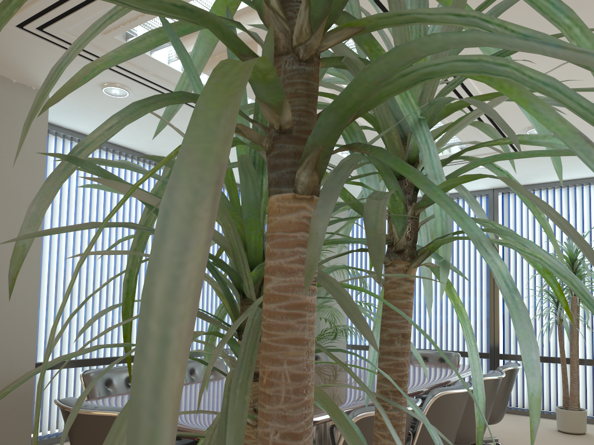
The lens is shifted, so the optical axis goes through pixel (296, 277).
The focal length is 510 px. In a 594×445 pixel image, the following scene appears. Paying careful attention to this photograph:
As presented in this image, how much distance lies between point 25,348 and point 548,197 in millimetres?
6349

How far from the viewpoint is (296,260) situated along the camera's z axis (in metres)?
0.43

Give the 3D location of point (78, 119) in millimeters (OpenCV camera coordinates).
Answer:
(-2029, -1464, 4739)

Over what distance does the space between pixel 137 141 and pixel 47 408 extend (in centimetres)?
281

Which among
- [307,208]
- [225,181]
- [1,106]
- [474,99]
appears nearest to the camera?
[307,208]

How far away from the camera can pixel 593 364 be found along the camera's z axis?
6267mm

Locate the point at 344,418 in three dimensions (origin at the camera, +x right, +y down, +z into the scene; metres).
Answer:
(0.04, 0.13, 0.45)

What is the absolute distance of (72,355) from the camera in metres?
0.48

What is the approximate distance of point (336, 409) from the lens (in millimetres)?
463

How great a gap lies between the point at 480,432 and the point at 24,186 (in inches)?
165

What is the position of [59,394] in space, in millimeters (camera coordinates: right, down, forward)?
(-2341, 1165, 5042)

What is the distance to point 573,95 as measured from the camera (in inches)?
13.8

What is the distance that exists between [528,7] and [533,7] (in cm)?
295

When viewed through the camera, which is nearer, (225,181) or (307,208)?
(307,208)

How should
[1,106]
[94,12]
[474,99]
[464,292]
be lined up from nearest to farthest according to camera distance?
[474,99] → [94,12] → [1,106] → [464,292]

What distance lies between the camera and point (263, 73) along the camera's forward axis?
14.2 inches

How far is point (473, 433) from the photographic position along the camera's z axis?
3.82 meters

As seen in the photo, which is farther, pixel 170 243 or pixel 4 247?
pixel 4 247

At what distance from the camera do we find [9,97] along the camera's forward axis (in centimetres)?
392

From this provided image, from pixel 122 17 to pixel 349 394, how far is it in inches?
109

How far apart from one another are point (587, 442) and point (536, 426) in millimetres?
5711

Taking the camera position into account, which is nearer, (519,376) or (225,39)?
(225,39)

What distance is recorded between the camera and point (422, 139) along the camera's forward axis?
596 millimetres
